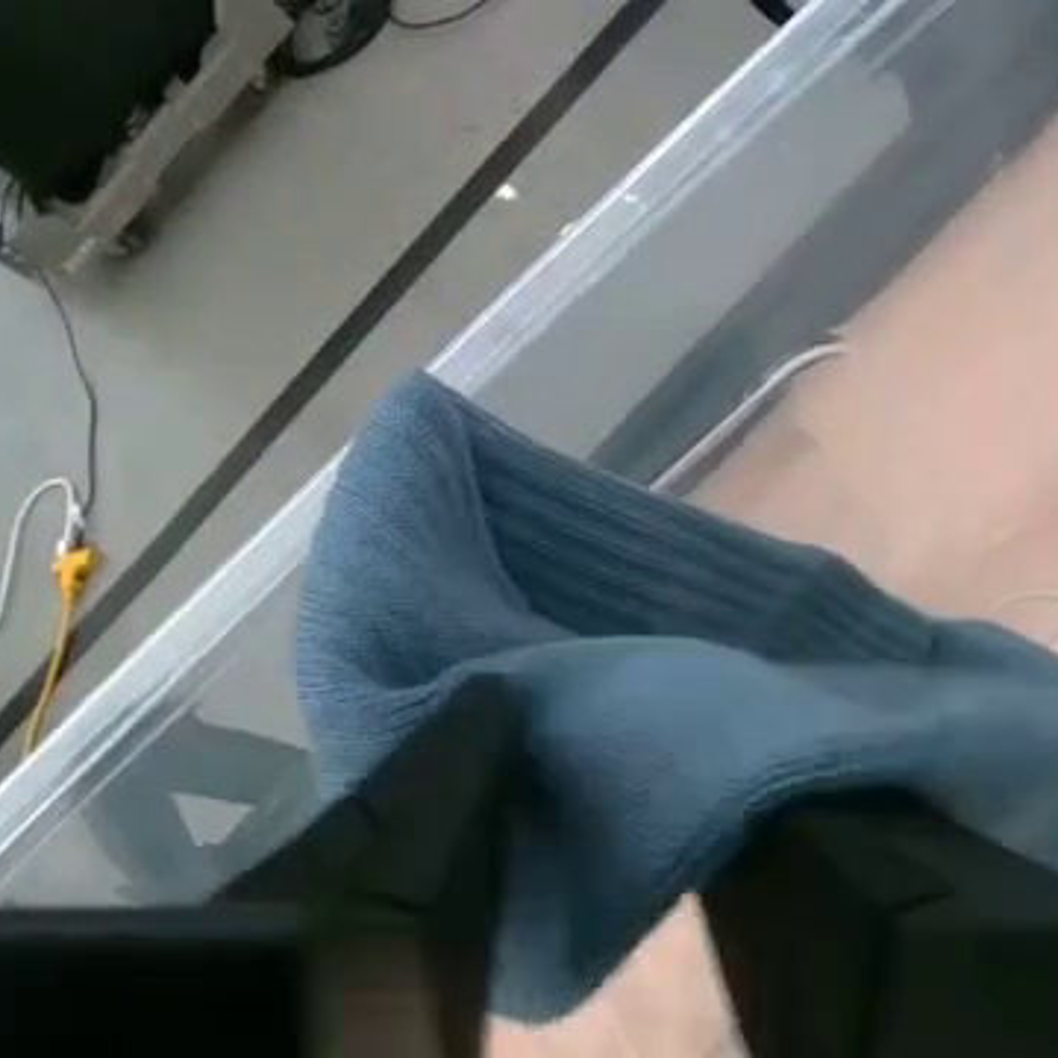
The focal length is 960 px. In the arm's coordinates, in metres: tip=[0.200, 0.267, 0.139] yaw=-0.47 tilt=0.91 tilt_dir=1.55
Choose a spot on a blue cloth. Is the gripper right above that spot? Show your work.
Blue cloth: at (724, 706)
Going straight down, the gripper lands at: (580, 704)
Gap right in the picture: about 0.022 m
Gap up in the picture: about -0.007 m
Picture right, in the arm's axes = (cos(yaw), sin(yaw)) = (cos(-0.47), sin(-0.47)) = (0.892, -0.453)
Picture up, in the arm's axes = (-sin(yaw), cos(yaw)) = (0.453, 0.892)
Move = gap right * picture right + gap up * picture up = 0.022 * (0.892, -0.453) + (-0.007) * (0.453, 0.892) = (0.016, -0.016) m
Goal = tip + move = (0.200, 0.267) + (0.016, -0.016) = (0.216, 0.251) m
Distance to move = sqrt(0.016^2 + (-0.016)^2) = 0.023 m
Lined up (within 0.02 m)? 0.023 >= 0.02, so no
